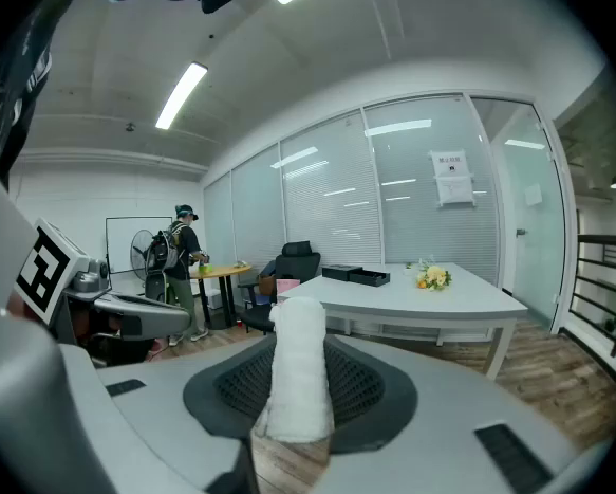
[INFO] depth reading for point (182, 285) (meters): 1.31
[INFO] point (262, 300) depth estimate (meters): 1.67
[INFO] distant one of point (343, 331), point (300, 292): point (343, 331)
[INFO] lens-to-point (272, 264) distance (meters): 2.02
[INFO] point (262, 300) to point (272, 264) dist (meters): 0.51
